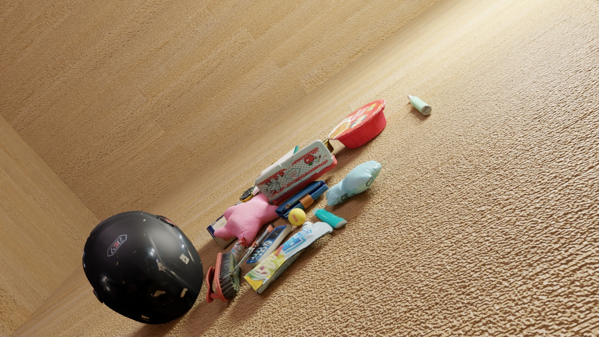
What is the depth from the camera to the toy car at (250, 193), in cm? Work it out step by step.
Edge pixels: (240, 200), (257, 188)
Actual span across the line of sight ≈ 6.3 cm
Apparent span = sqrt((257 - 240)^2 + (200 - 188)^2) = 21 px
Focal length ≈ 430 px
Depth = focal length * actual span / apparent span = 430 * 6.3 / 21 = 129.0 cm
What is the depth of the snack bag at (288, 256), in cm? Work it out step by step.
Edge pixels: (250, 286), (324, 222)
Actual span across the line of sight ≈ 19.3 cm
Apparent span = sqrt((324 - 250)^2 + (286 - 222)^2) = 98 px
Depth = focal length * actual span / apparent span = 430 * 19.3 / 98 = 84.7 cm
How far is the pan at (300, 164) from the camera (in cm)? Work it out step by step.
Edge pixels: (269, 182), (328, 148)
Actual span across the line of sight ≈ 21.5 cm
Apparent span = sqrt((328 - 269)^2 + (182 - 148)^2) = 68 px
Depth = focal length * actual span / apparent span = 430 * 21.5 / 68 = 136.0 cm
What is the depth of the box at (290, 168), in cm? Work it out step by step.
Edge pixels: (259, 191), (329, 143)
Actual span across the line of sight ≈ 21.7 cm
Apparent span = sqrt((329 - 259)^2 + (191 - 143)^2) = 85 px
Depth = focal length * actual span / apparent span = 430 * 21.7 / 85 = 109.8 cm
